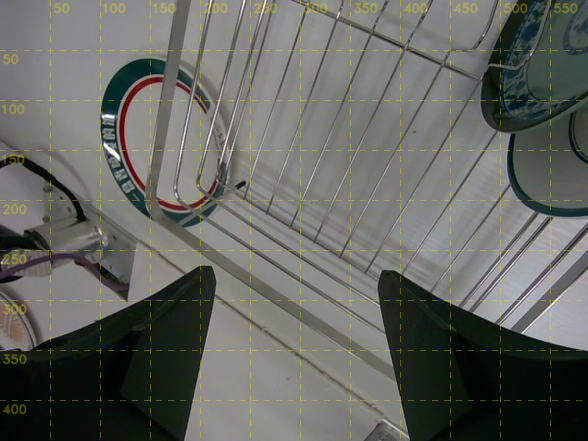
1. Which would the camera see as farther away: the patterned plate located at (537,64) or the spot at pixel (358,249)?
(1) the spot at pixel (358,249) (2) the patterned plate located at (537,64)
(1) the spot at pixel (358,249)
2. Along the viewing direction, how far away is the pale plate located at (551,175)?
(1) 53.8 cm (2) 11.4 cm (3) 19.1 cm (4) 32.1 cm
(3) 19.1 cm
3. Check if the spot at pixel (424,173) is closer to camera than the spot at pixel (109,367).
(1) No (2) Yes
(1) No
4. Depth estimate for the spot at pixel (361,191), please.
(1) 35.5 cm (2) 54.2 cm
(1) 35.5 cm
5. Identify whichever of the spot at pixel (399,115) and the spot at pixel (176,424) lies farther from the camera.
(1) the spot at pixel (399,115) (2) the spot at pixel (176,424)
(1) the spot at pixel (399,115)
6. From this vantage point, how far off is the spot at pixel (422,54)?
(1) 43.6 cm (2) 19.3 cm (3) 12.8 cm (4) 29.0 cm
(4) 29.0 cm
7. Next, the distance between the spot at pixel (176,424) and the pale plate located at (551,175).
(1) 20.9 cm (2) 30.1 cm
(1) 20.9 cm
